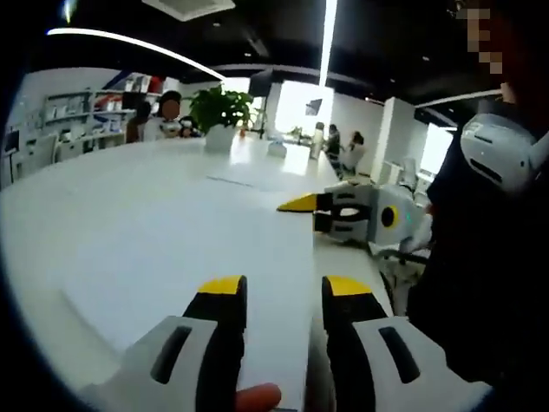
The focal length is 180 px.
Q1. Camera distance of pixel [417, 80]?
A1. about 229.9 centimeters

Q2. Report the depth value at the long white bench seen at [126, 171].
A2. about 37.6 centimeters

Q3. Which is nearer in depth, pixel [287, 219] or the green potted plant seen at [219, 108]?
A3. pixel [287, 219]

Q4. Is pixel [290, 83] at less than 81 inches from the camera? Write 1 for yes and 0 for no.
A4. 0

